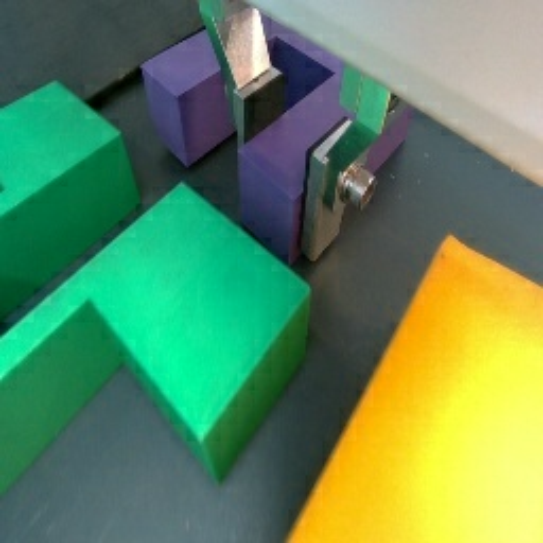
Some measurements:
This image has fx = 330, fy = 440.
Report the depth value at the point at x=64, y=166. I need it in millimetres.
132 mm

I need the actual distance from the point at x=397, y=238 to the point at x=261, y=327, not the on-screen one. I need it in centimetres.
8.6 cm

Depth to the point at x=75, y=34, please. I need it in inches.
7.8 in

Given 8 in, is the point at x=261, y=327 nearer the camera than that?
yes

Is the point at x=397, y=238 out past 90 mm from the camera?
yes

